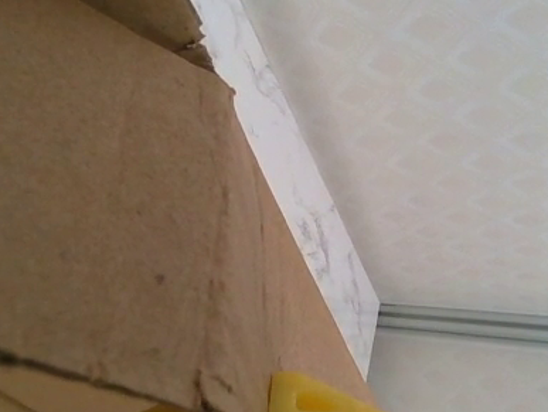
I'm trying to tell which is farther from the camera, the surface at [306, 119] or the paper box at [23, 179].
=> The surface at [306, 119]
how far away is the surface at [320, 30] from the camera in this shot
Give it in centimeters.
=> Around 44.8 centimeters
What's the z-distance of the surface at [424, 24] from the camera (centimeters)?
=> Around 41.7 centimeters
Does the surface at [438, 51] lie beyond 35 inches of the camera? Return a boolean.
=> False
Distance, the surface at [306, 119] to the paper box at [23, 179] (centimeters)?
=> Around 47.2 centimeters
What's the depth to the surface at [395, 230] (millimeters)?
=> Around 665 millimeters
